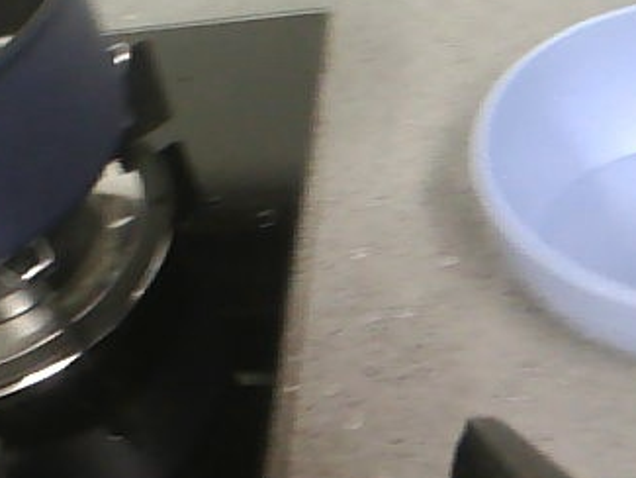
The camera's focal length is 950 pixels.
I want to know how far the surface at (194, 243) is from the camera. Use cm.
43.4 cm

I want to know how far the surface at (535, 255) is from the camera. Use cm.
31.7 cm

I want to know how far the surface at (363, 412) is from the camera. Use cm.
36.7 cm

I want to know how far the surface at (425, 353) is from the camera. Use cm.
38.0 cm

I want to know how far the surface at (306, 122) is from the camera. Use cm.
47.7 cm

